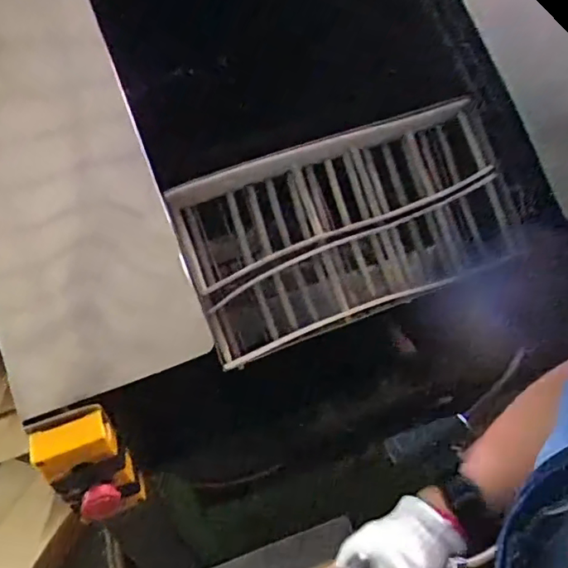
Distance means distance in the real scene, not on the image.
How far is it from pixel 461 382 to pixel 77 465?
21.42 inches

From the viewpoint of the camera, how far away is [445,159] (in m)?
0.814

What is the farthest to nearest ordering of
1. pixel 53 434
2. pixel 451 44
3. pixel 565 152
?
pixel 565 152
pixel 451 44
pixel 53 434

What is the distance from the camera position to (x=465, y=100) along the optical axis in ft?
2.447

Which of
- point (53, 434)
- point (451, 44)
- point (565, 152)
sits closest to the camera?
point (53, 434)

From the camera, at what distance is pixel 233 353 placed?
685 mm

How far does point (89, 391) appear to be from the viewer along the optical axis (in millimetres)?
559

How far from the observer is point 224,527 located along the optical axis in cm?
73.4

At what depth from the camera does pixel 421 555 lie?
42.3cm

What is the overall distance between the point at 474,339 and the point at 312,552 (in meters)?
0.399

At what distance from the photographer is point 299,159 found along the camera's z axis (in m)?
0.734

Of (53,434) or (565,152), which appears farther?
(565,152)

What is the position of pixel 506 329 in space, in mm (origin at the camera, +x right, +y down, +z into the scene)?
(316, 65, 791)

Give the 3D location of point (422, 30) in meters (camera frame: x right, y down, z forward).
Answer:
(0.141, -0.259, 0.568)

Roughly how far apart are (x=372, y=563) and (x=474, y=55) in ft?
1.819

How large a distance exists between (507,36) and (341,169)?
268 mm

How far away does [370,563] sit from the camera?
424mm

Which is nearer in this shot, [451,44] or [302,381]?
[451,44]

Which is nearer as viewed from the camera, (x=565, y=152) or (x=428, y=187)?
(x=565, y=152)

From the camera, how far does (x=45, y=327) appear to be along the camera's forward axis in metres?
0.549

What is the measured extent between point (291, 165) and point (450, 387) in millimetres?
402

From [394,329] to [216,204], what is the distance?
0.311 metres

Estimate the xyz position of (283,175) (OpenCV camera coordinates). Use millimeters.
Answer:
(-1, -146, 747)
